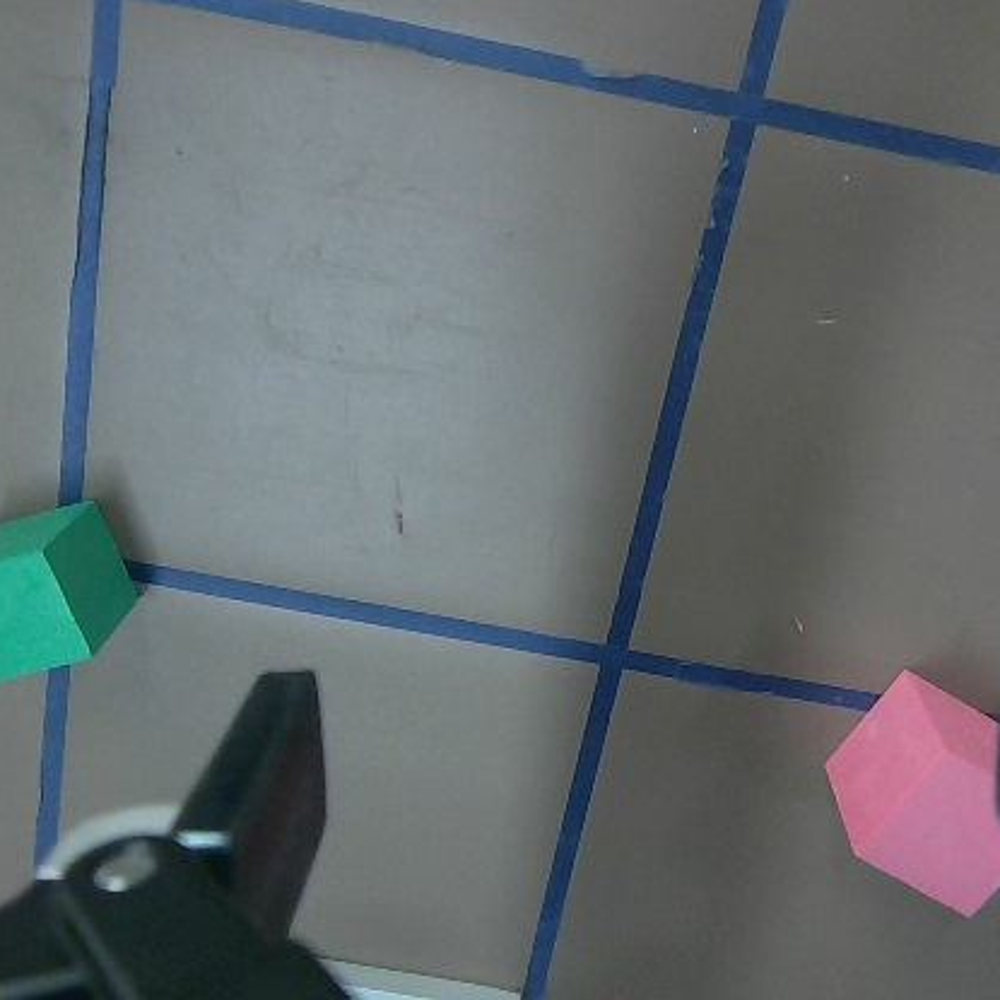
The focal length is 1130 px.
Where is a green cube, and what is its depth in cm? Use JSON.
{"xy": [39, 591], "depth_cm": 43.3}
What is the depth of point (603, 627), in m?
0.492
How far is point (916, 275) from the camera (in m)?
0.441
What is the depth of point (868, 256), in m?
0.439
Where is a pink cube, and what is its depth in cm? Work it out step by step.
Pixel: (912, 777)
Opposite edges: (889, 872), (980, 713)
Apparent size = sqrt((980 - 889)**2 + (872 - 713)**2) = 183 px
Actual size ~ 7.9 cm
Depth = focal length * actual size / apparent size = 1130 * 7.9 / 183 = 48.8 cm
